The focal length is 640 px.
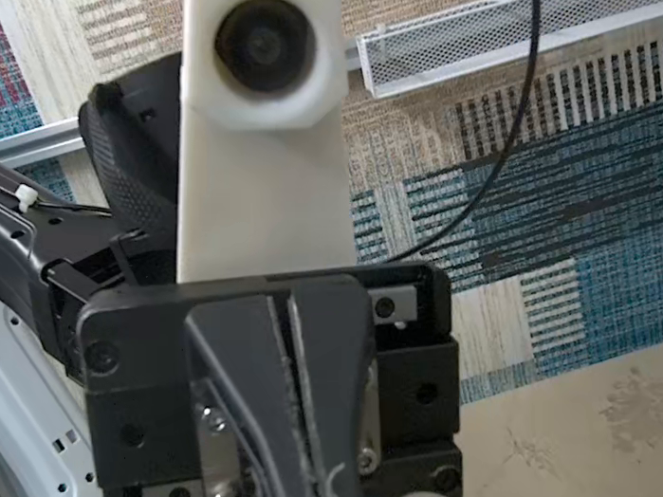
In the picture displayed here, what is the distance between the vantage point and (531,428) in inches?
25.58

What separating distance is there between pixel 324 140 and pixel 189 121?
34mm

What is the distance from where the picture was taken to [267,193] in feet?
0.569

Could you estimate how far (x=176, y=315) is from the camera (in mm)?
161

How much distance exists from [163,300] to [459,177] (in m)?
0.610

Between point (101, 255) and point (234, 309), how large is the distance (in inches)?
7.54

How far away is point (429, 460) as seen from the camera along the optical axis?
6.95 inches

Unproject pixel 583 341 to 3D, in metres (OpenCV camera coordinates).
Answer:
(0.320, 0.112, 0.790)

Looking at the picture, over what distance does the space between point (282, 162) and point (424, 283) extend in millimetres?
54

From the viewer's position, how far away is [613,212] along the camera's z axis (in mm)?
749

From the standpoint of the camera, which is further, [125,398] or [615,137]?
[615,137]

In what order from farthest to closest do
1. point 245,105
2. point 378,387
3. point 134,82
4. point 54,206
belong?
point 54,206 > point 134,82 > point 378,387 > point 245,105

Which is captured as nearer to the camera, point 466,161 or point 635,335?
point 466,161

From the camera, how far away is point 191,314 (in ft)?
0.512

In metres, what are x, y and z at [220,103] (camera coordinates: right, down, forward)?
(-0.024, -0.029, 0.146)

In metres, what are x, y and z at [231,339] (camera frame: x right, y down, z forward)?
(-0.023, 0.020, 0.148)

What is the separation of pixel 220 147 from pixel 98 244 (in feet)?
0.630

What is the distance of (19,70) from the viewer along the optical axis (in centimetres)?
69.5

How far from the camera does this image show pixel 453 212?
0.744m

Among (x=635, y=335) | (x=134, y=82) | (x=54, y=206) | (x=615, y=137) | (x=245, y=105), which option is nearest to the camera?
(x=245, y=105)

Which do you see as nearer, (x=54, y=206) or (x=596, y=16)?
(x=54, y=206)

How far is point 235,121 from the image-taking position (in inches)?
5.82

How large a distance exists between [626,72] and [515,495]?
0.446 meters
